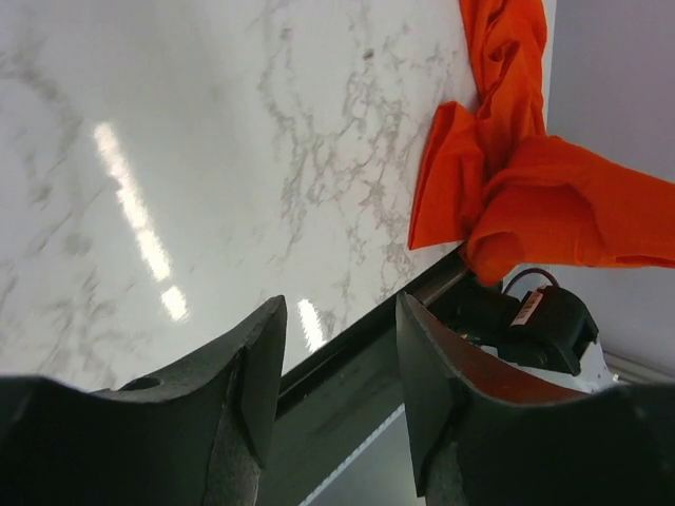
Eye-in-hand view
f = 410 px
Seen from the camera, of pixel (438, 220) and pixel (94, 172) the further one is pixel (438, 220).
In this image, the depth of pixel (425, 364) is roughly 0.10m.
Going straight from pixel (523, 290) to pixel (223, 270) covers 0.43m.
Looking at pixel (523, 290) and pixel (612, 351), what sits nearer the lens is pixel (523, 290).
Pixel (223, 270) appears at a camera distance of 0.28m.
Along the camera's viewing axis, pixel (569, 158) is 0.37m out.
